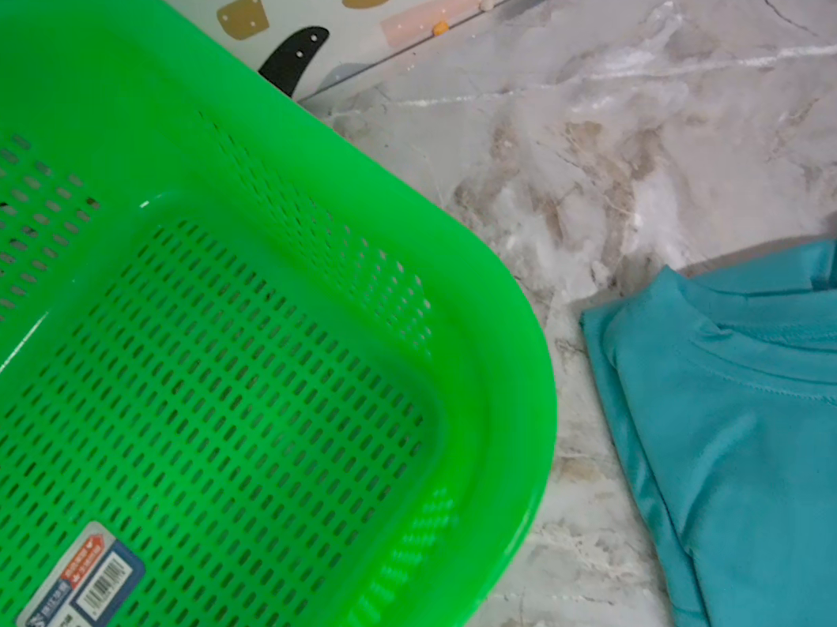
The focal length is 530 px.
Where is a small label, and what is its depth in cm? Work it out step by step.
Position in the image: (92, 581)
Edge pixels: (49, 573), (110, 619)
Size in pixels = sqrt((110 - 49)^2 + (619 - 573)^2) = 76 px
Actual size: about 3.5 cm
Distance from the camera = focal length * actual size / size in pixels = 530 * 3.5 / 76 = 24.4 cm
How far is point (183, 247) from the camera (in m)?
0.26
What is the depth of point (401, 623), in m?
0.15
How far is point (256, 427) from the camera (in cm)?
24.6
